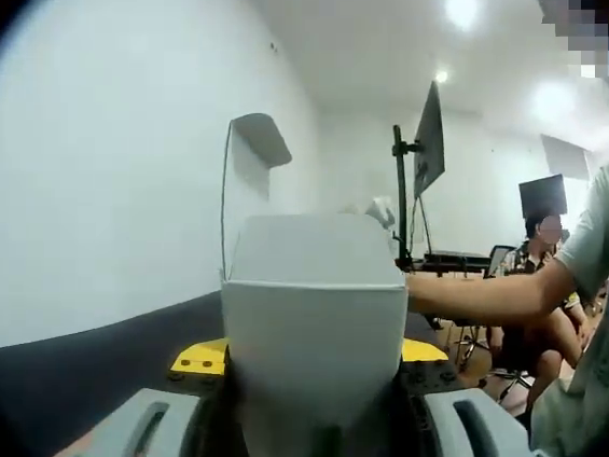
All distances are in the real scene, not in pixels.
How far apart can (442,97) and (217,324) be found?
2.903m

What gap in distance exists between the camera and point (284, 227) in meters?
0.105

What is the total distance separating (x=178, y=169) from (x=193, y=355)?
2.261 feet

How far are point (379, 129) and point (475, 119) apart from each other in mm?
1375

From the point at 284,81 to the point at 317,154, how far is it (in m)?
1.012

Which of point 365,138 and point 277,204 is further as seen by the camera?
point 365,138

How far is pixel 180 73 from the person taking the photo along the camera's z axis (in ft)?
1.851

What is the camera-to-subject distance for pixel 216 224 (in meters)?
0.816

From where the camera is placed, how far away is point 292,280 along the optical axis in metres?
0.078

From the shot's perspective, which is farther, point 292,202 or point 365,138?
point 365,138

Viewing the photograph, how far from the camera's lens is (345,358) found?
0.074 metres

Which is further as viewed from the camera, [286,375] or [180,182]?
[180,182]

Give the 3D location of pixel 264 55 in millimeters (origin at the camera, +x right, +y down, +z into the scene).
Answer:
(-263, -1144, 1164)

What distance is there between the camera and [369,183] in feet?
7.999

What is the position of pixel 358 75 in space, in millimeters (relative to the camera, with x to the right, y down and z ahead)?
(530, -1535, 1863)

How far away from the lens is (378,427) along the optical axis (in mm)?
69

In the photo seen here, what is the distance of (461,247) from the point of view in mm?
2133

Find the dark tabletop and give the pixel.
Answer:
(86, 360)
